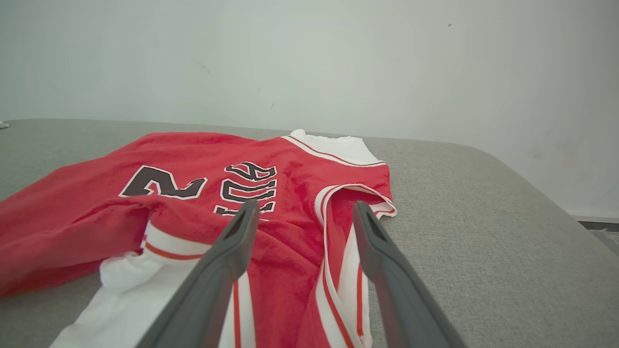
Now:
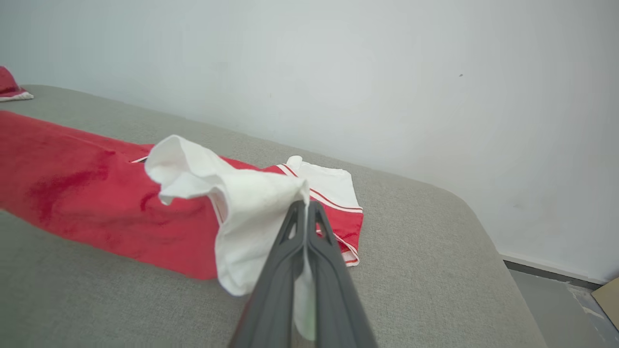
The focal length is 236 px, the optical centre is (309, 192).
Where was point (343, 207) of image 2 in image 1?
[362, 165]
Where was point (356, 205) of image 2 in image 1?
[376, 160]
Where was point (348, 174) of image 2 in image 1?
[359, 139]
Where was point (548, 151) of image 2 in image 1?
[555, 88]
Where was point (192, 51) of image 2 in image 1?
[171, 58]
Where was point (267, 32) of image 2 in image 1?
[243, 22]
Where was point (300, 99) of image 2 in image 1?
[289, 86]
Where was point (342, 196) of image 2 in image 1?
[358, 156]
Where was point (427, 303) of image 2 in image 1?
[492, 243]
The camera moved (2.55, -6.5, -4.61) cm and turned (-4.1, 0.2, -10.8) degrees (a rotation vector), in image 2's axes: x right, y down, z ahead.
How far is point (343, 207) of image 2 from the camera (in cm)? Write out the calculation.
Same point in image 1: (362, 165)
Lens distortion: small
With the camera's turn undone = (362, 165) rotated by (4.1, -0.2, 10.8) degrees = (367, 158)
Disparity in y = 158 − 207 = -49 px
Pixels from centre = 158 − 192 = -34 px
Depth = (focal length × move down − pixels from centre × move ahead) / disparity = (236 × (-6.5) − (-34) × (-4.61)) / (-49) = (-1534 − 156.74) / (-49) = -1690.74 / (-49) = 34.5 cm
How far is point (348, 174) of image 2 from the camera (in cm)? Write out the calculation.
Same point in image 1: (359, 139)
Lens distortion: small
With the camera's turn undone = (359, 139) rotated by (4.1, -0.2, 10.8) degrees = (370, 132)
Disparity in y = 132 − 174 = -42 px
Pixels from centre = 132 − 192 = -60 px
Depth = (focal length × move down − pixels from centre × move ahead) / disparity = (236 × (-6.5) − (-60) × (-4.61)) / (-42) = (-1534 − 276.6) / (-42) = -1810.6 / (-42) = 43.1 cm
